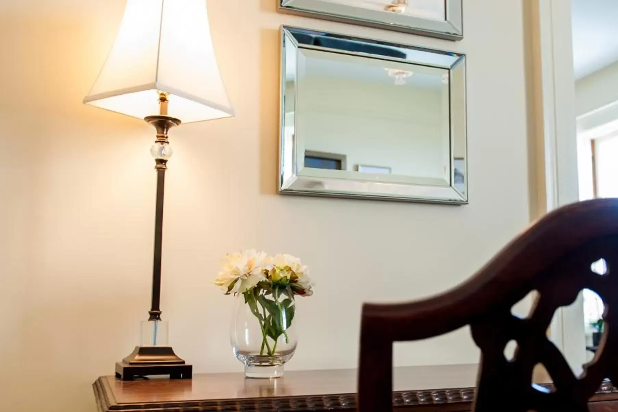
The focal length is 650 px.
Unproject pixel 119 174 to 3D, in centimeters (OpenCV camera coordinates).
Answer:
(-46, -8, 166)

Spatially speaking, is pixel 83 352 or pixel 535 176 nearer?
pixel 83 352

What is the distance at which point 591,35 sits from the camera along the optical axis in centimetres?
473

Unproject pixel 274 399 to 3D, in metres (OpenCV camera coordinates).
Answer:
(-0.06, 0.34, 1.14)

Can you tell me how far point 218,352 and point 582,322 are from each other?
1.10m

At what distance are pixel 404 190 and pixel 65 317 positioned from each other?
945 millimetres

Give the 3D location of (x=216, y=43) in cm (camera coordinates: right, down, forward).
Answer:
(-24, -43, 179)

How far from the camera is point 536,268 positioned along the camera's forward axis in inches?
23.4

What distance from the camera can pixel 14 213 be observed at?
1.58 metres

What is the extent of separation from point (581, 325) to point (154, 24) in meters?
1.48

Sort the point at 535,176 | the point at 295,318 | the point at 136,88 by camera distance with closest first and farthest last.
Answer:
the point at 136,88
the point at 295,318
the point at 535,176

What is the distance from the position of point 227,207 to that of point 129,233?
9.8 inches

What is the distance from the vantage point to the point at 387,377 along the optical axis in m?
0.61

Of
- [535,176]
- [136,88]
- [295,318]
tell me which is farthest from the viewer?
[535,176]

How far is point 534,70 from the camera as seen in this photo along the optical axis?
2.07 meters

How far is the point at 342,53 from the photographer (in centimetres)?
187

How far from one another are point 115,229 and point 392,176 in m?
0.76

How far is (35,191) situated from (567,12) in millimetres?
1682

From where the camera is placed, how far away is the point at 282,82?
5.88ft

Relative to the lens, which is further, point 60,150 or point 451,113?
point 451,113

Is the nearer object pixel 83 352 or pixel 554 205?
pixel 83 352

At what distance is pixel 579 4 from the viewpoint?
4.25 metres

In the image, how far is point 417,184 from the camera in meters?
1.88
